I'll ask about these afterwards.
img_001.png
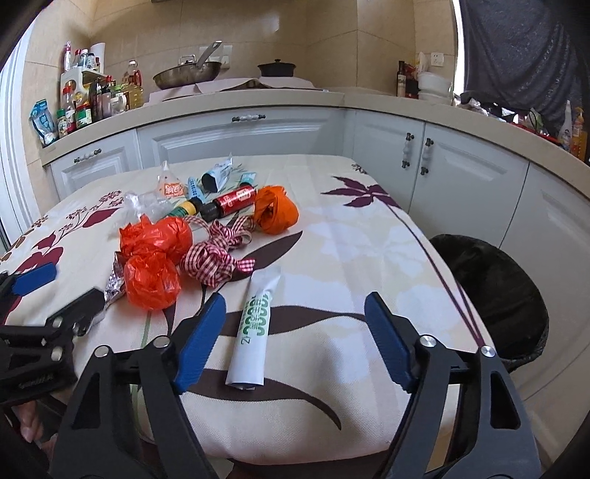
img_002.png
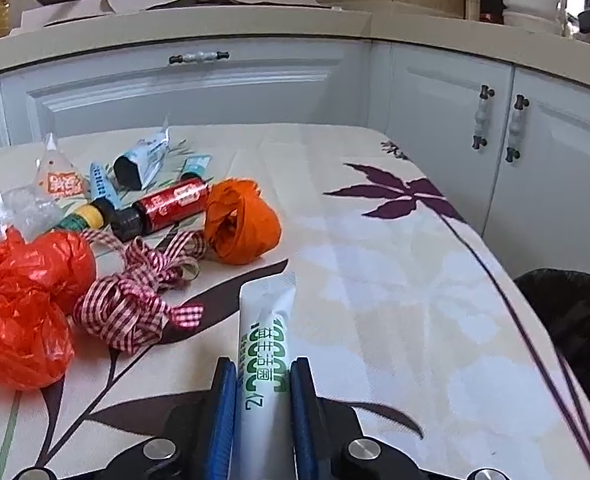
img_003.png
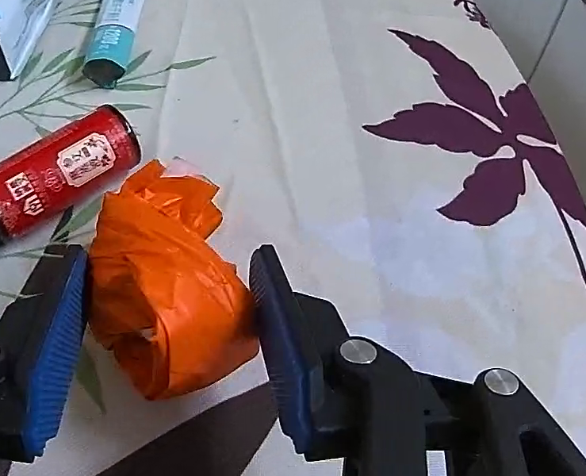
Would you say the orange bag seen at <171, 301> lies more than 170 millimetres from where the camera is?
Nope.

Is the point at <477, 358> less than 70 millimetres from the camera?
Nope.

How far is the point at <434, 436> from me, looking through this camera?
78 millimetres.

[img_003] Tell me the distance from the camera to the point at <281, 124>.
184 millimetres.

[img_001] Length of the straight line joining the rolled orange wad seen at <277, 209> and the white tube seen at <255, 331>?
114 millimetres.

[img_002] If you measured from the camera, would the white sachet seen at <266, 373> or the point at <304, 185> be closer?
The white sachet seen at <266, 373>.

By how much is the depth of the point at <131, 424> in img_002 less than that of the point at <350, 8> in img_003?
109 millimetres.

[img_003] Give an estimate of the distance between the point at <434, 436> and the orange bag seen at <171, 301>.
56 millimetres.

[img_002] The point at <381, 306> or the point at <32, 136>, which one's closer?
The point at <381, 306>.

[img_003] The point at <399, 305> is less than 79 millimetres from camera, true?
Nope.

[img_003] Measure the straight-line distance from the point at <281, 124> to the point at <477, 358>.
111 millimetres.

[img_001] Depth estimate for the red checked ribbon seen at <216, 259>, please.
154 millimetres.

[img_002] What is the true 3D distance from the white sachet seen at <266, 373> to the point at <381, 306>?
102 millimetres.

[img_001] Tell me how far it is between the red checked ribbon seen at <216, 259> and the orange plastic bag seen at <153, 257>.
47 millimetres.

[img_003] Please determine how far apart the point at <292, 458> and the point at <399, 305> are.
57 millimetres.

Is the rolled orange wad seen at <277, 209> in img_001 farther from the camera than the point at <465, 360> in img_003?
Yep.

